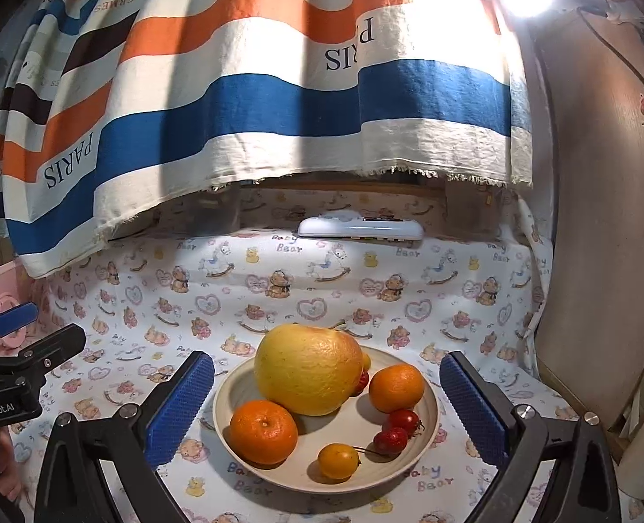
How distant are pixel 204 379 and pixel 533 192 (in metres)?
0.433

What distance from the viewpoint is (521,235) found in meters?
0.318

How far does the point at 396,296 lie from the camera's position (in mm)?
314

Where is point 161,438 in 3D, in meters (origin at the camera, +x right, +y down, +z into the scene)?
(-0.048, 0.052, 0.057)

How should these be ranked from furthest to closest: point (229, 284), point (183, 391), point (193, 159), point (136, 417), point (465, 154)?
point (229, 284) > point (193, 159) > point (465, 154) > point (183, 391) > point (136, 417)

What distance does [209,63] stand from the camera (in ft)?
0.702

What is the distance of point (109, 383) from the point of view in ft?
0.728

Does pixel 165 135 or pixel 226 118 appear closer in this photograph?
pixel 226 118

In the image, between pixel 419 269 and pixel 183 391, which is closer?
pixel 183 391

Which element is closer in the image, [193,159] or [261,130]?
[261,130]

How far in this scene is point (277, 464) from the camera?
0.523 feet

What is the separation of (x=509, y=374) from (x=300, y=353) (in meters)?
0.320

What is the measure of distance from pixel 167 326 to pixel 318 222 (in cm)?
25.8

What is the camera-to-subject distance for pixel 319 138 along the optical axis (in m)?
0.319

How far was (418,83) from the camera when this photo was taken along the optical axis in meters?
0.201

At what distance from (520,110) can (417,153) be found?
131 mm

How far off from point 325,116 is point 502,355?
1.353ft

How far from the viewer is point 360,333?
0.332 m

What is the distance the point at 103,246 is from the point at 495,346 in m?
0.543

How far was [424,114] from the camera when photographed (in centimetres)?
20.8

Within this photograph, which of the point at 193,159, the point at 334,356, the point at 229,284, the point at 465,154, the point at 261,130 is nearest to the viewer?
the point at 334,356

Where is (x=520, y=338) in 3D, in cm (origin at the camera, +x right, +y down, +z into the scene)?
(29.5, 11.1, 31.3)

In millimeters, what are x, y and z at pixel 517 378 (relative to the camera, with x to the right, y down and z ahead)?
(269, 158, 275)
